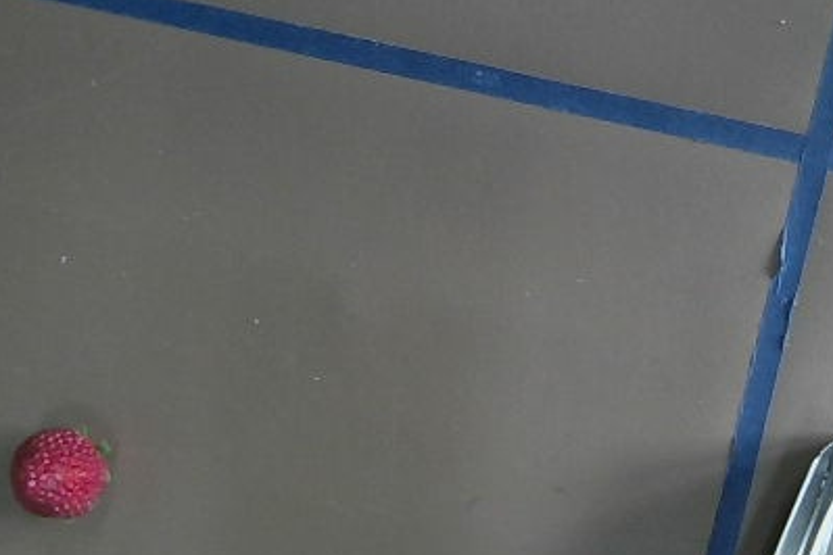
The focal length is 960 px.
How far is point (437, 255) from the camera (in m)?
0.35
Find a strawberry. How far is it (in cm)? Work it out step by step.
Pixel: (59, 466)
Edge pixels: (60, 428), (60, 516)
Apparent span = 516 − 428 = 88 px
Physical span ≈ 3.1 cm
Depth = focal length × physical span / apparent span = 960 × 3.1 / 88 = 33.8 cm
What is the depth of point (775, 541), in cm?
35.0
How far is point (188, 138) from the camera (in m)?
0.35
